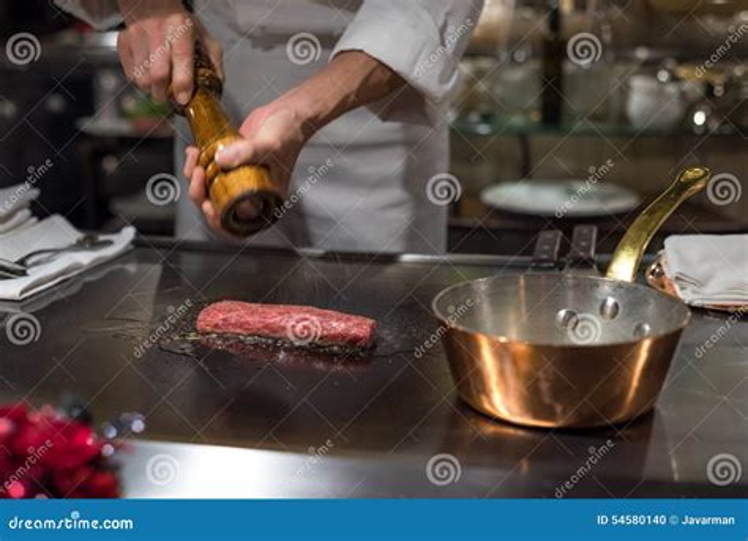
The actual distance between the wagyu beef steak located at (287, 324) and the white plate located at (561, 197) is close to 0.96 metres.
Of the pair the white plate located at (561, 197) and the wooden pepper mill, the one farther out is the white plate.
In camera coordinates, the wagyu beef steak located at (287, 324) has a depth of 1.44 metres.
